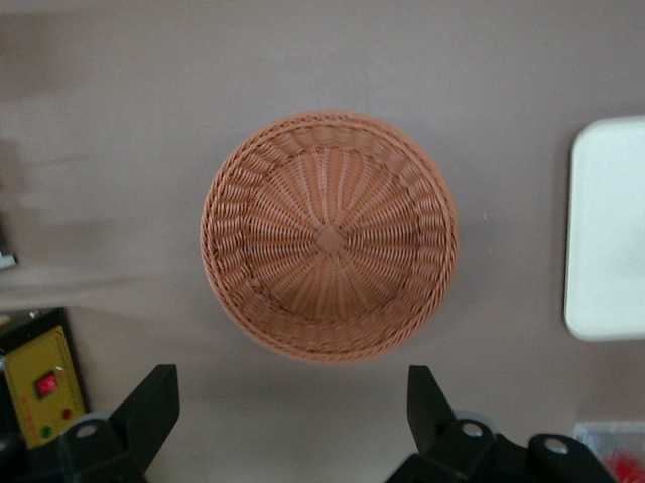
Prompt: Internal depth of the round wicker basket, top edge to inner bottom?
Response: ~5 centimeters

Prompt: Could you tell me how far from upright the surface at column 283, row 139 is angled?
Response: ~34°

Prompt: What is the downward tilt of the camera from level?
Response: ~78°

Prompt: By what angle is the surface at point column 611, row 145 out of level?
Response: ~0°

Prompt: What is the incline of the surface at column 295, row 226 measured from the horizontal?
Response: ~2°

